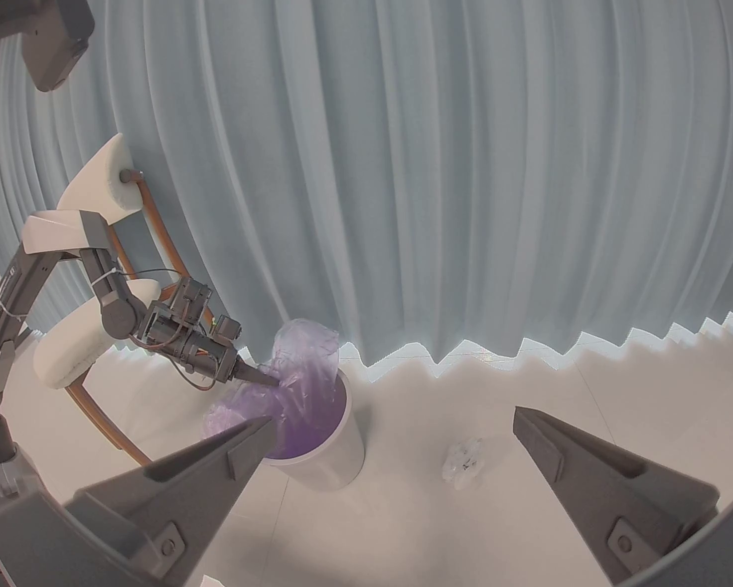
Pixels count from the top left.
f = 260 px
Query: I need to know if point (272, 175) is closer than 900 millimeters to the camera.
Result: Yes
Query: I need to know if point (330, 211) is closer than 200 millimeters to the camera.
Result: No
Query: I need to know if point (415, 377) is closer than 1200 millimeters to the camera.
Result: Yes
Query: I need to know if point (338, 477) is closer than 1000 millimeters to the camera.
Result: Yes
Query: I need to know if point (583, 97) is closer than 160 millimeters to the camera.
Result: No
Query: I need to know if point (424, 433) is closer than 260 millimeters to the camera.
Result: No
